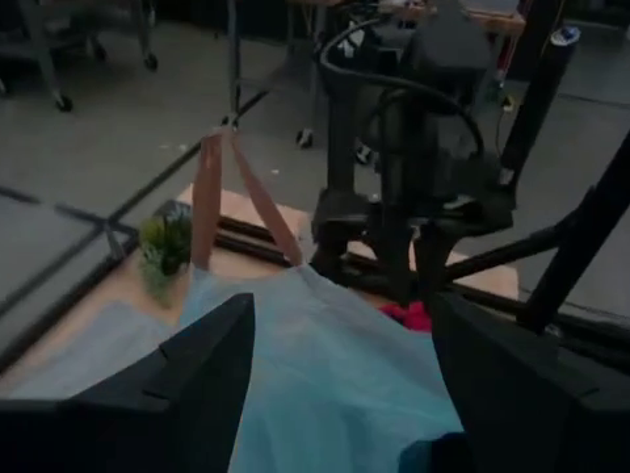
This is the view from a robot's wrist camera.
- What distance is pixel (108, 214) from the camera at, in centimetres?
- 224.9cm.
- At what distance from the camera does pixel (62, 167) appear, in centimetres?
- 254.2cm.
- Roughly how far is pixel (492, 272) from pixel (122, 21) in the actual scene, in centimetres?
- 403.8cm.
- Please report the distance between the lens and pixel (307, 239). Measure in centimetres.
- 85.0cm.
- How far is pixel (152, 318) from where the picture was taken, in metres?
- 0.674m.
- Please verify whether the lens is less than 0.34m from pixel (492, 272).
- Nope.
